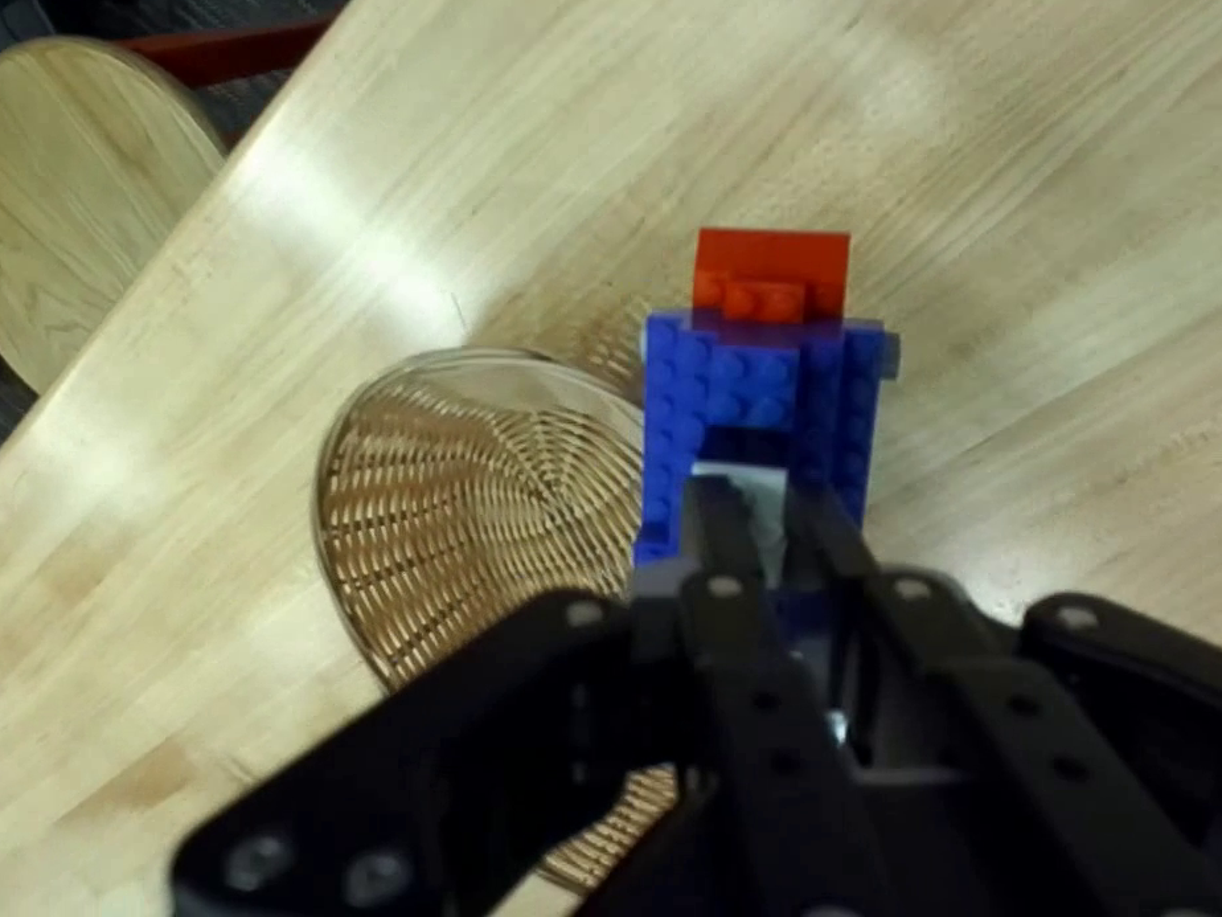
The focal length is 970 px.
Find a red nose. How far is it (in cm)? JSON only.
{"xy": [773, 275], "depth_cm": 19.2}
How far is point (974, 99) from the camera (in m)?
0.26
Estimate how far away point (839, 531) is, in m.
0.15
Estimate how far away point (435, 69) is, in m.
0.31
